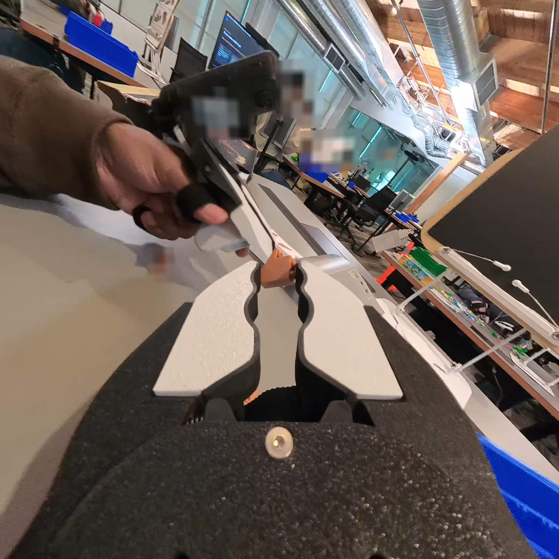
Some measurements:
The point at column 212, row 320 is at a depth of 3.4 inches.
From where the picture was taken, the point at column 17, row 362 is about 5.5 inches away.
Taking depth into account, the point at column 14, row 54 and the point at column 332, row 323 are 79.1 inches apart.
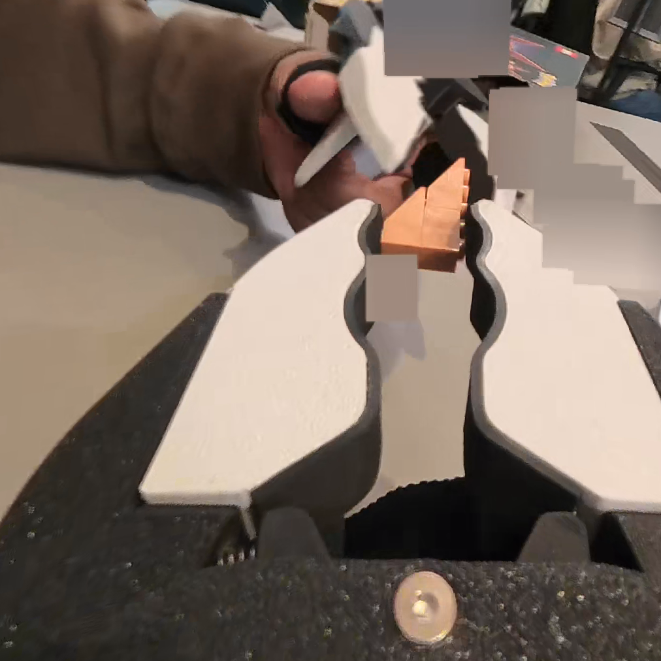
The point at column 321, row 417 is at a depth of 3.0 inches.
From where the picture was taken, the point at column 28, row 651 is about 2.4 inches away.
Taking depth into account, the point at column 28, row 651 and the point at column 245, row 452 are 1.0 inches apart.
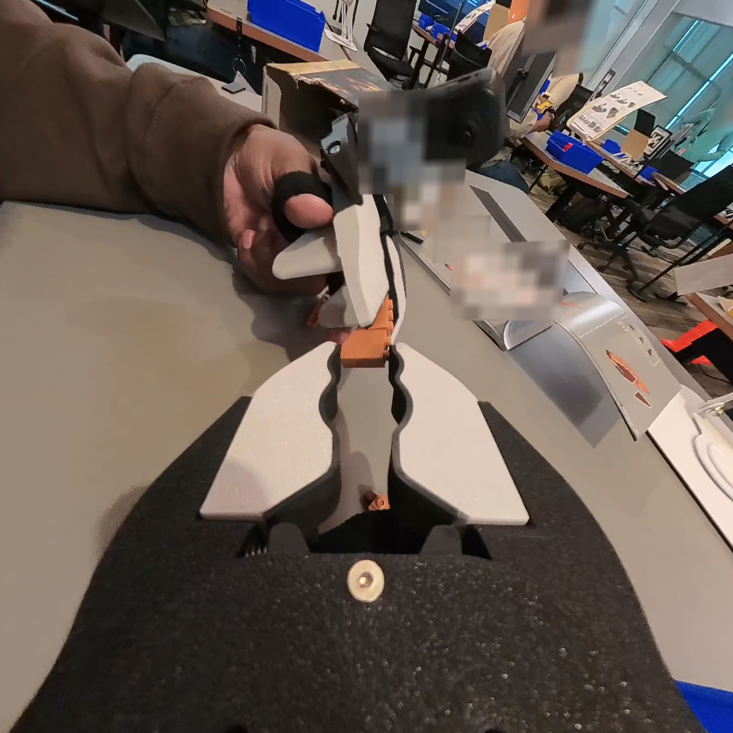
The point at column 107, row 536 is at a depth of 5.3 inches.
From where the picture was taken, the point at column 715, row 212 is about 106.8 inches away.
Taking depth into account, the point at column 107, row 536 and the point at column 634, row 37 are 327.1 inches apart.
